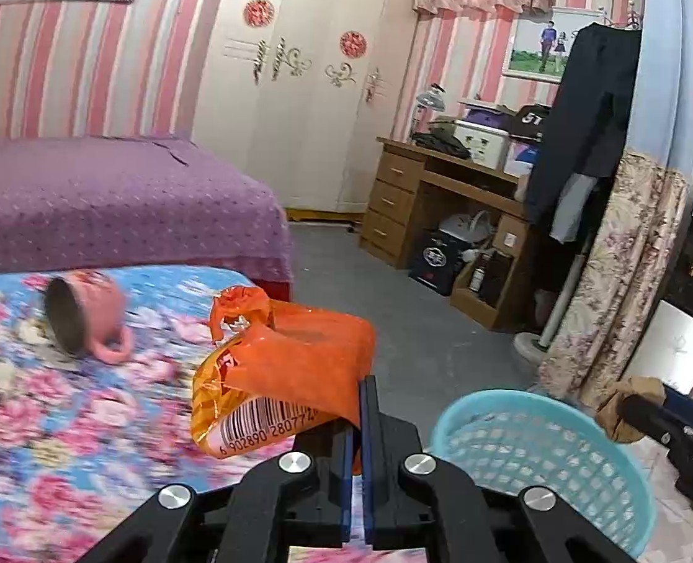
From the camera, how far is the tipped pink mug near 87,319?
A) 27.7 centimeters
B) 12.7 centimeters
A
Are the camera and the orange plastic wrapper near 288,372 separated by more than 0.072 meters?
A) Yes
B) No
A
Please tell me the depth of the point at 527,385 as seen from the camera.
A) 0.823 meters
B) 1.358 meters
B
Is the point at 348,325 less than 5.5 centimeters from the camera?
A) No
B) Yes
A
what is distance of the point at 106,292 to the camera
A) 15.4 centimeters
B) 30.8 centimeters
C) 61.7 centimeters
B
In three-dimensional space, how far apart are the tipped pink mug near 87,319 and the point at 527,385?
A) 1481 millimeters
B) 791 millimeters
A
